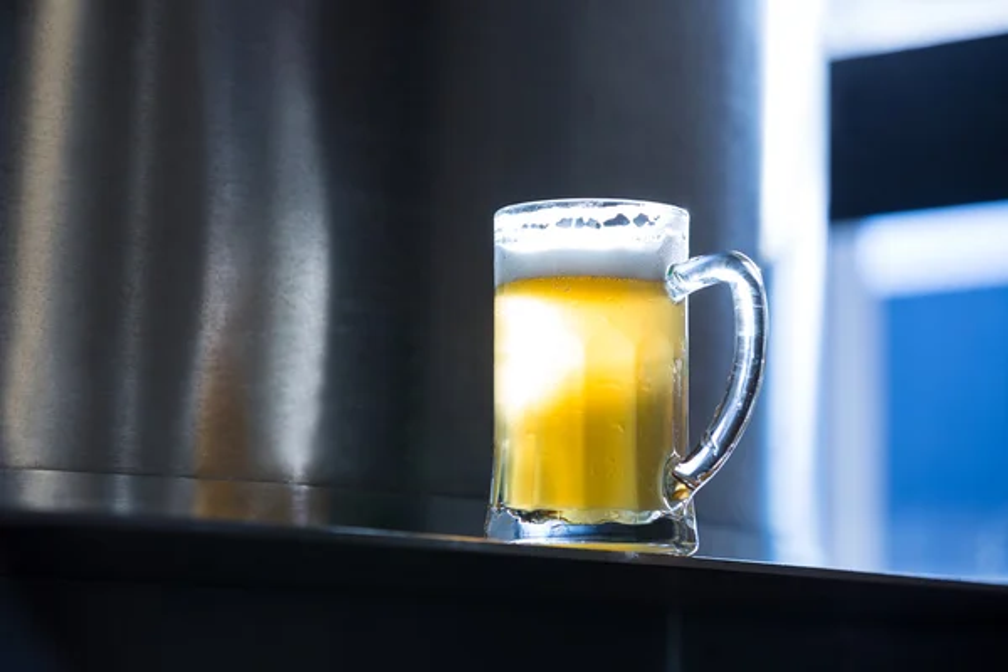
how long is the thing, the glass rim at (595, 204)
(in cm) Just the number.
8.6

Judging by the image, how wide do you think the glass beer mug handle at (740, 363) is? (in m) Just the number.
0.050

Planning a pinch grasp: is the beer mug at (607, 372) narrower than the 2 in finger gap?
no

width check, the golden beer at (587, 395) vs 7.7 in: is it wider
no

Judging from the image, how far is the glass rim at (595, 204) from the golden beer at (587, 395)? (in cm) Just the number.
8.5

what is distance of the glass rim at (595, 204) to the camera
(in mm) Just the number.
1047

